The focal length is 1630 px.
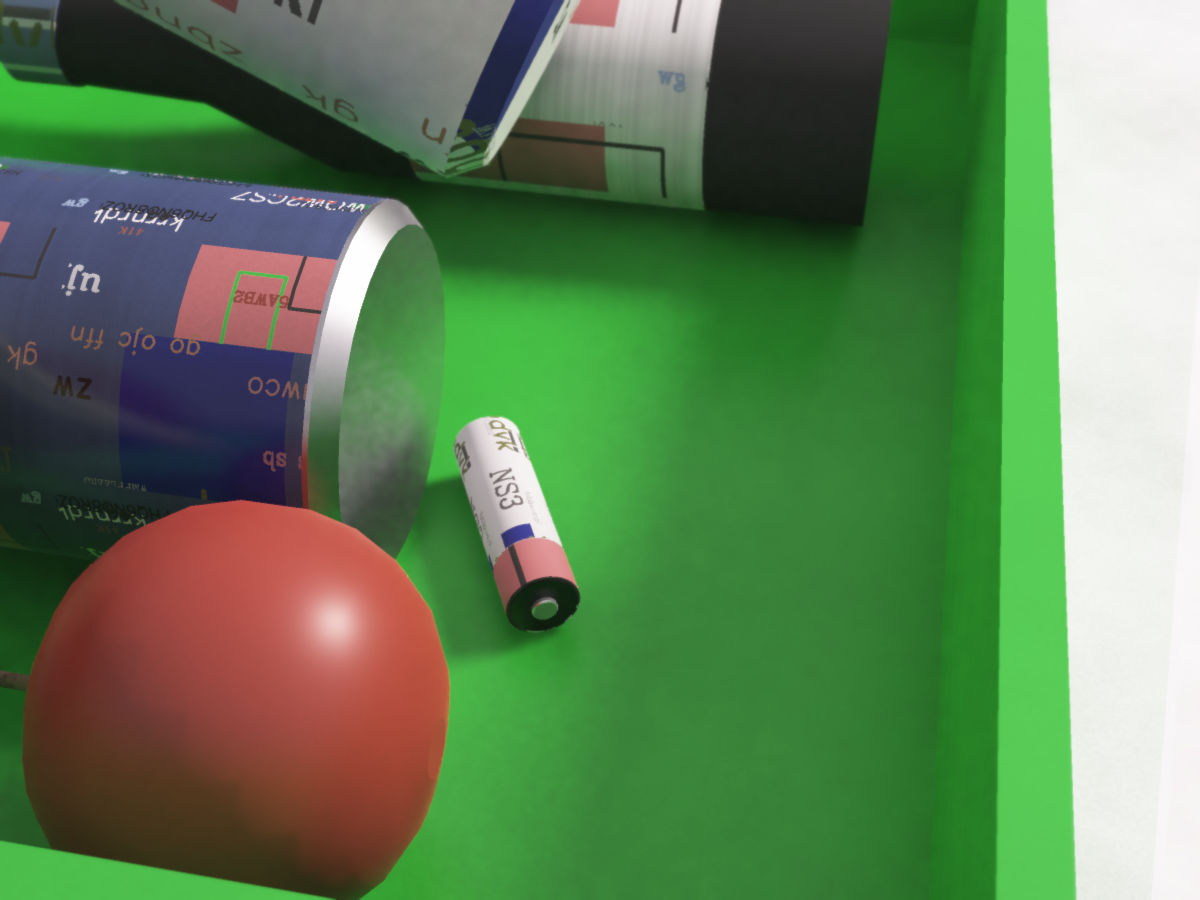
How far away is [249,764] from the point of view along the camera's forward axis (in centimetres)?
21.6

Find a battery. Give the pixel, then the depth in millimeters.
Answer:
[515,526], 310 millimeters

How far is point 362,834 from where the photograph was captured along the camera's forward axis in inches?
8.97

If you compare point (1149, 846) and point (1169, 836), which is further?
point (1169, 836)

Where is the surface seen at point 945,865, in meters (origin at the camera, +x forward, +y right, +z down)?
(0.241, 0.051, 0.062)

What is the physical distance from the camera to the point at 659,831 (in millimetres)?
273

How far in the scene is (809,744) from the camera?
28.7 centimetres

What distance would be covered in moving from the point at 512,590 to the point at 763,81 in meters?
0.150

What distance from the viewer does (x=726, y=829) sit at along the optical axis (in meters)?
0.273

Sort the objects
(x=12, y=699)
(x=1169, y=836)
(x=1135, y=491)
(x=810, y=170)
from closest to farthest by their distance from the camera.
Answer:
(x=12, y=699), (x=1135, y=491), (x=810, y=170), (x=1169, y=836)

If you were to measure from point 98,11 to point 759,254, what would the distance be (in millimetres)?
183

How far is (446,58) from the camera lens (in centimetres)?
31.1

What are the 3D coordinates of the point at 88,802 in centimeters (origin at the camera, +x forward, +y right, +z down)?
(22.0, -6.9, 4.8)

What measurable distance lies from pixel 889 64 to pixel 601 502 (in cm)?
21.9

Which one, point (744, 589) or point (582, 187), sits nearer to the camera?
point (744, 589)

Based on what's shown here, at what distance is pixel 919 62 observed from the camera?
0.494 metres

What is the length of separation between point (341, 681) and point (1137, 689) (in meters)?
0.157

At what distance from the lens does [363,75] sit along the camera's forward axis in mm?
320
